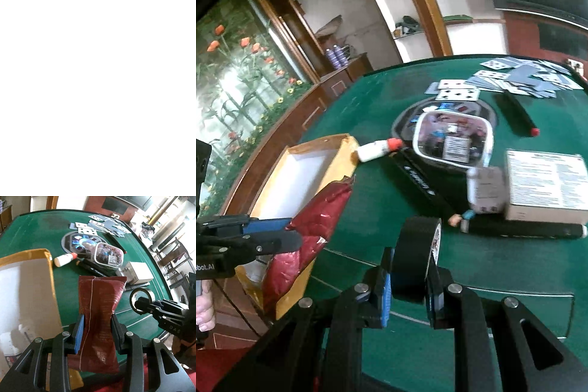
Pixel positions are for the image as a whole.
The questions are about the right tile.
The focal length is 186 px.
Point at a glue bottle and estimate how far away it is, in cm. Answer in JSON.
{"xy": [378, 149], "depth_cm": 27.7}
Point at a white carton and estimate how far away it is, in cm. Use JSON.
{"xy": [548, 187], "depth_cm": 13.8}
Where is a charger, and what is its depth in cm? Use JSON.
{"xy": [487, 190], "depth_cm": 17.8}
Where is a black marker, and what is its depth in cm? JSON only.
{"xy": [425, 181], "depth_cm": 22.2}
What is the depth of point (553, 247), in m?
0.146
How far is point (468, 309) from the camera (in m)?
0.064
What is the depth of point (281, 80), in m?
0.869
